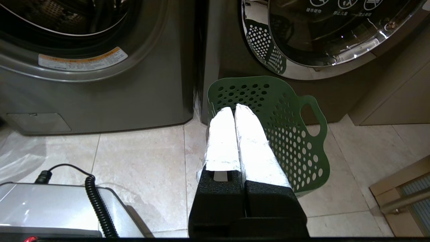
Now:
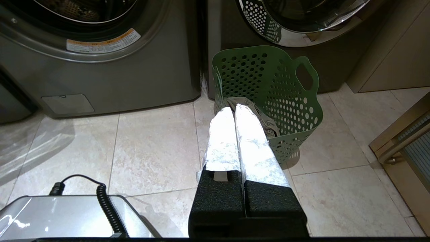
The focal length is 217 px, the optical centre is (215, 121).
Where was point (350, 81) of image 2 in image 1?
[353, 112]
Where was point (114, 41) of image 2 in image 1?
[96, 60]
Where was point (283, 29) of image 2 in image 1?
[288, 60]
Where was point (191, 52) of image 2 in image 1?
[185, 76]
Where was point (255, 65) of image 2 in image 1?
[255, 95]
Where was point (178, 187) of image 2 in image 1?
[160, 227]
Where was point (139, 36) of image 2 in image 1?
[126, 56]
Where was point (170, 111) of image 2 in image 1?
[158, 134]
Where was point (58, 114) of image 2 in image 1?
[28, 131]
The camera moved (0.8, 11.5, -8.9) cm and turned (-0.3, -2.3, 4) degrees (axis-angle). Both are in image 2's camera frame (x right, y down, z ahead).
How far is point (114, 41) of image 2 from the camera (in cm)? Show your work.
Match in image 1: (96, 60)
Lens distortion: small
With the camera's turn undone = (96, 60) rotated by (0.3, 2.3, -4) degrees = (103, 68)
Disparity in y = 68 − 41 = 27 px
Pixels from centre = 68 − 121 = -53 px
Depth = (focal length × move down − pixels from centre × move ahead) ÷ disparity = (217 × 11.5 − (-53) × (-8.9)) ÷ 27 = (2495.5 − 471.7) ÷ 27 = 2023.8 ÷ 27 = 75.0 cm
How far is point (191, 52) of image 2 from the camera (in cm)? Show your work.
Match in image 1: (185, 76)
Lens distortion: small
With the camera's turn undone = (185, 76) rotated by (0.3, 2.3, -4) degrees = (191, 77)
Disparity in y = 77 − 52 = 25 px
Pixels from centre = 77 − 121 = -44 px
Depth = (focal length × move down − pixels from centre × move ahead) ÷ disparity = (217 × 11.5 − (-44) × (-8.9)) ÷ 25 = (2495.5 − 391.6) ÷ 25 = 2103.9 ÷ 25 = 84.2 cm
